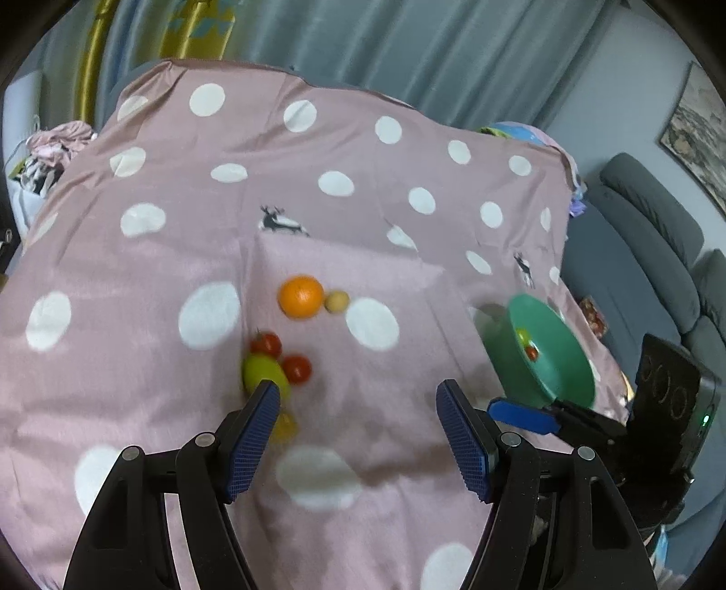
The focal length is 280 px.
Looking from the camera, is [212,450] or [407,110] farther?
[407,110]

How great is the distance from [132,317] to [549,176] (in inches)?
37.09

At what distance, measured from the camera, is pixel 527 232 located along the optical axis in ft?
2.07

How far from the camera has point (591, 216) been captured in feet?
2.37

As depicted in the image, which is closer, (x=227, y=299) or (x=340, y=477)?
(x=340, y=477)

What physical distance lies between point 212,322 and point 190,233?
15.2cm

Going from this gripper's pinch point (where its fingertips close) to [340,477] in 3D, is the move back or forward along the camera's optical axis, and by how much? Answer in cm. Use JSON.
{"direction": "forward", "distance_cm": 6.1}

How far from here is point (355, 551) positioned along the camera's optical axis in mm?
150

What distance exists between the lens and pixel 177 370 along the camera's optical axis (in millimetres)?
198

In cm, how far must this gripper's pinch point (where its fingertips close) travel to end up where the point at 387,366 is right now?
17.4

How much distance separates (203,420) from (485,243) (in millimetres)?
652

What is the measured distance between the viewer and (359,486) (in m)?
0.18

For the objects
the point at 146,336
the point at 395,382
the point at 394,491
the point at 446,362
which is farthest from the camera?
the point at 446,362

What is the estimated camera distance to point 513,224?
2.066 ft

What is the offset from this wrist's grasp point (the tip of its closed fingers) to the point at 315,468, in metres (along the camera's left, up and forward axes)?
(0.037, -0.094, 0.069)

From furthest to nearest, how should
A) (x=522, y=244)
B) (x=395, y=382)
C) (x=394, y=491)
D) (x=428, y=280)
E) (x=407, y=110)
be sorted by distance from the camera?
(x=522, y=244), (x=407, y=110), (x=428, y=280), (x=395, y=382), (x=394, y=491)

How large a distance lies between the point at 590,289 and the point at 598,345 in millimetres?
173

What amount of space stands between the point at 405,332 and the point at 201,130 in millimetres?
507

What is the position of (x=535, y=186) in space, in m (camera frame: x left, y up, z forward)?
(-0.483, 0.341, 0.606)

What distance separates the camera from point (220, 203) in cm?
35.6

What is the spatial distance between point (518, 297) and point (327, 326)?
0.28 m

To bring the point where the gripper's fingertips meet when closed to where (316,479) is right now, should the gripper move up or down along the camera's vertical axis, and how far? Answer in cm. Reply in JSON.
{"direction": "down", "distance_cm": 9.5}

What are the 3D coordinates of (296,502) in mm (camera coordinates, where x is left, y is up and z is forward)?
(44, -131, 154)

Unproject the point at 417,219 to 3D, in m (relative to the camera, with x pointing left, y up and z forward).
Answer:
(-0.116, 0.185, 0.546)

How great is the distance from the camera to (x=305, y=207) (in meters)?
0.43

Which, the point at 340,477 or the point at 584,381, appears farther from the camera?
the point at 584,381

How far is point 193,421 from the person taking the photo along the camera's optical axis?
173 mm
